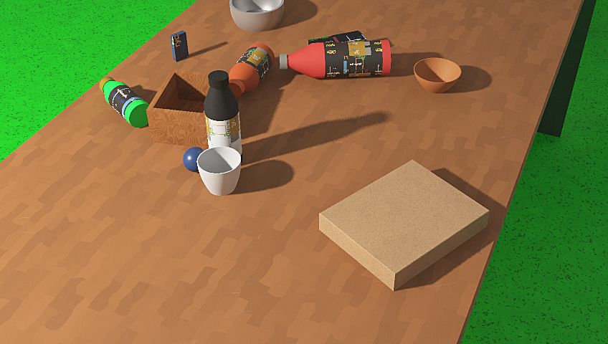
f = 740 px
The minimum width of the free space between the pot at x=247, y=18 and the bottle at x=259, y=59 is 11.9 cm.
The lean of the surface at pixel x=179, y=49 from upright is 0 degrees.
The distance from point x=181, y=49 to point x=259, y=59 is 17.6 cm.
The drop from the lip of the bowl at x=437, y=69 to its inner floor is 3.2 cm.
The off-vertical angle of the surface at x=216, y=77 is 89 degrees.
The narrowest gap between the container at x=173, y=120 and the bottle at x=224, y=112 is 1.5 cm.
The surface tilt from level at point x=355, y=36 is 1 degree.
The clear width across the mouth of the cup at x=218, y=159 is 6.3 cm.
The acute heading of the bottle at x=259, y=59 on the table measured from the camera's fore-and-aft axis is 21 degrees.
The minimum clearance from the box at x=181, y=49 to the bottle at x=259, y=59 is 12.3 cm.
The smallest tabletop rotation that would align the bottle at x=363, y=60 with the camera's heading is 87 degrees.
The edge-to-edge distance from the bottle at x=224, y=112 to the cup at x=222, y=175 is 0.8 cm.
